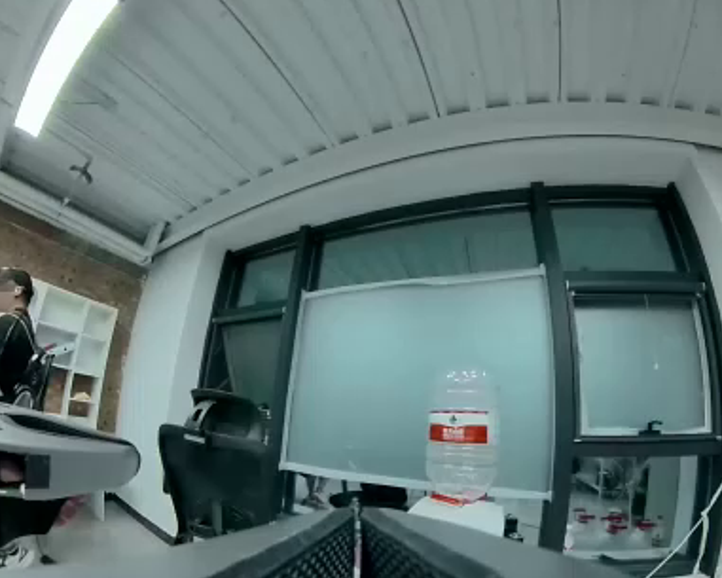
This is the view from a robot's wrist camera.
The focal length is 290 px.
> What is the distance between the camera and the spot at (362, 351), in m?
The camera sees the spot at (362, 351) at a depth of 1.72m.
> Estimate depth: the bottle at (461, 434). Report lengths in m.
In camera coordinates, the bottle at (461, 434) has a depth of 0.74m.
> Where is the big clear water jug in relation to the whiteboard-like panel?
In front of the panel
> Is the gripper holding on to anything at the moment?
No, the gripper doesn't appear to be holding anything.
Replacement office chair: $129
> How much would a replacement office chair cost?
A replacement office chair would cost $129.
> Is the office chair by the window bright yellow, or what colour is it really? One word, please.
Black
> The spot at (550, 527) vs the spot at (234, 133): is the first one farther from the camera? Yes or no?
No
